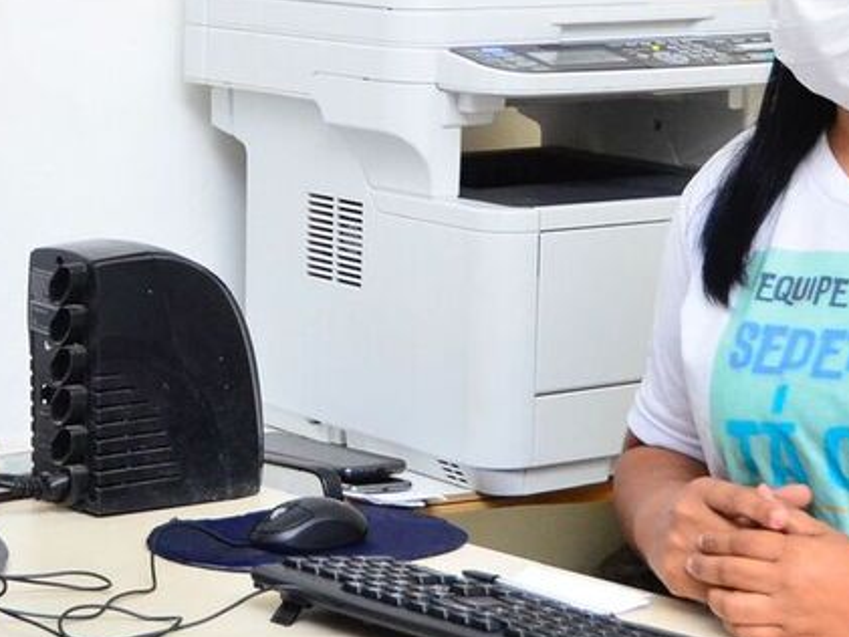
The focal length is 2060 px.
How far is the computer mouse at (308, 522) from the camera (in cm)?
175.6
